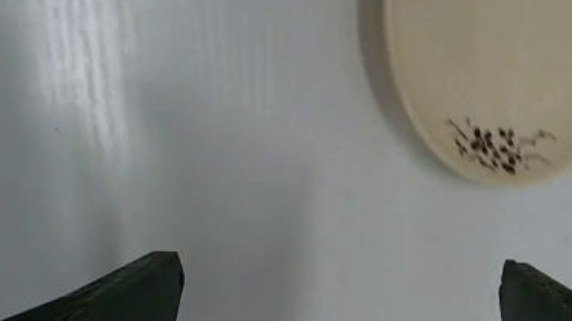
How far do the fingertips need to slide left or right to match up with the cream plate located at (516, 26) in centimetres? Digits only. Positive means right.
7.5
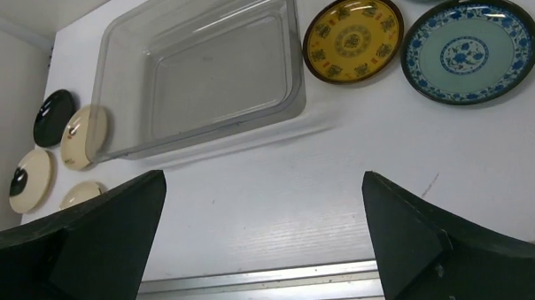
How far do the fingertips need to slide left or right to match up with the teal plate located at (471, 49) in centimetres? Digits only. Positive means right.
25.4
